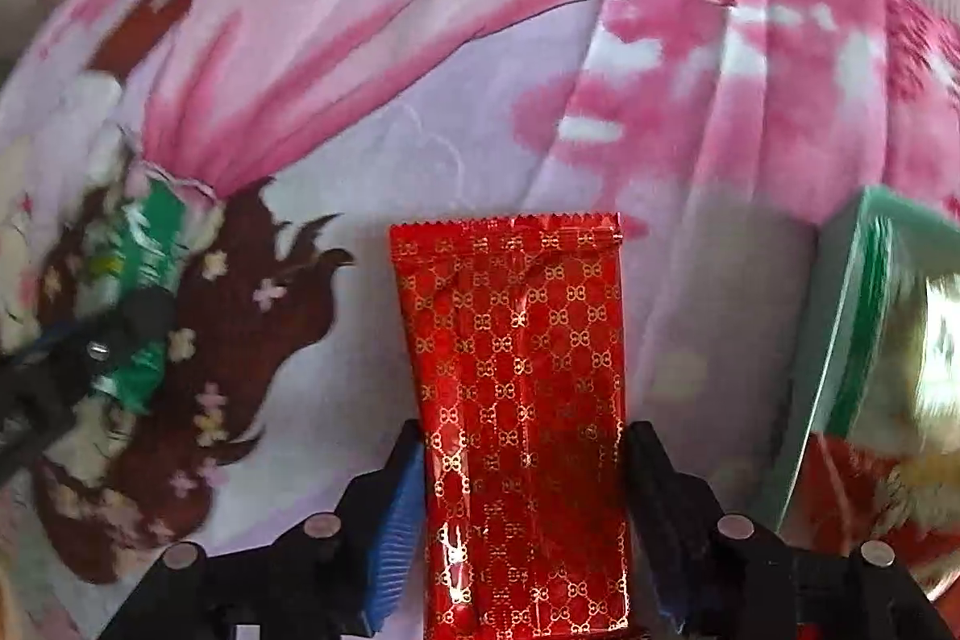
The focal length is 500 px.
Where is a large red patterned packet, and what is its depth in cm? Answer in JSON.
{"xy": [511, 306], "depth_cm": 11.7}
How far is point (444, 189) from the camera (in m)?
0.158
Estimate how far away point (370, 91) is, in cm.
17.1
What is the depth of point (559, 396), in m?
0.115
